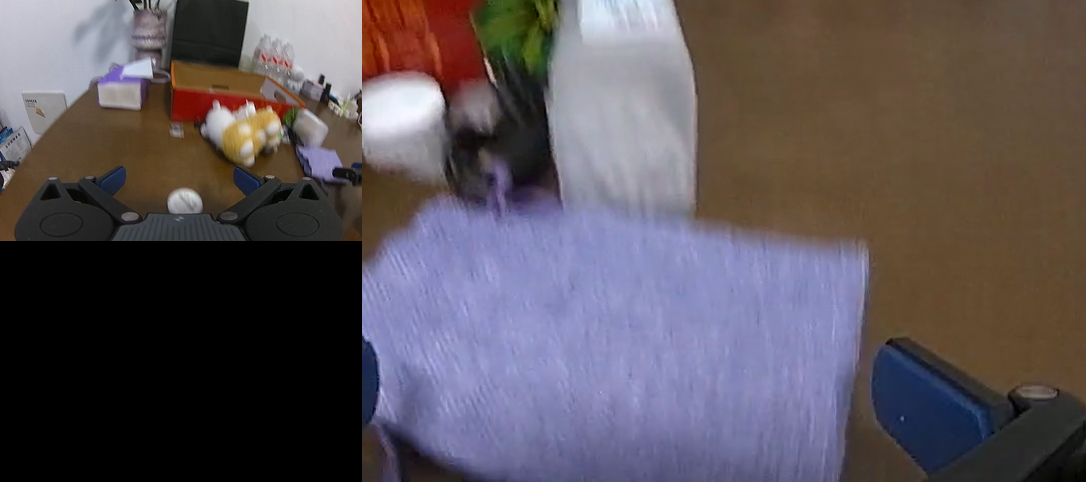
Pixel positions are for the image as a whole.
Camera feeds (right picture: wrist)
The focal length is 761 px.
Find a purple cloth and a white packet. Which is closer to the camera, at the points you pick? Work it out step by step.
Purple cloth: at (626, 368), depth: about 18.4 cm
White packet: at (626, 92), depth: about 22.6 cm
Comparison: 18.4 < 22.6
Closer: purple cloth
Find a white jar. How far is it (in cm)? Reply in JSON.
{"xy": [402, 124], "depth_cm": 28.3}
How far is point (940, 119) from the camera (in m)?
0.301
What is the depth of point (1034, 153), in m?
0.280
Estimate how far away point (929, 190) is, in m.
0.264
